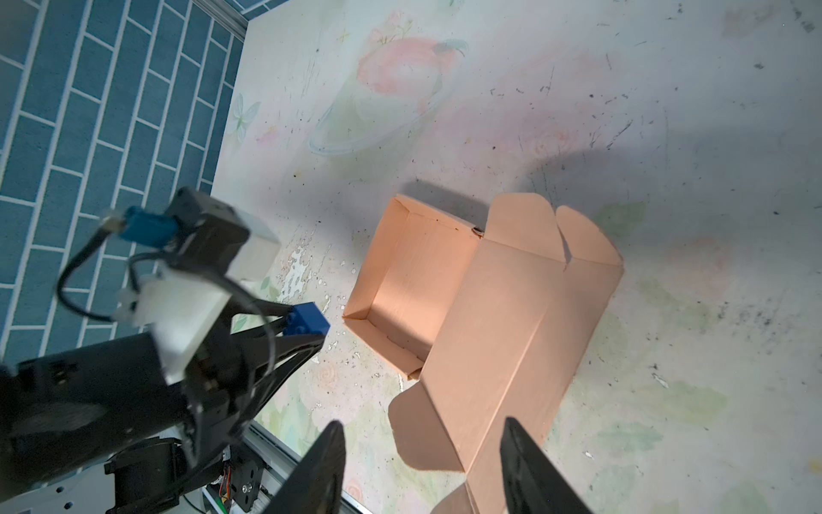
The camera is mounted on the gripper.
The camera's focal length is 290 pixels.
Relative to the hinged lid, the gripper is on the left.
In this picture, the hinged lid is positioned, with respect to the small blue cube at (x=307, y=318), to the right.
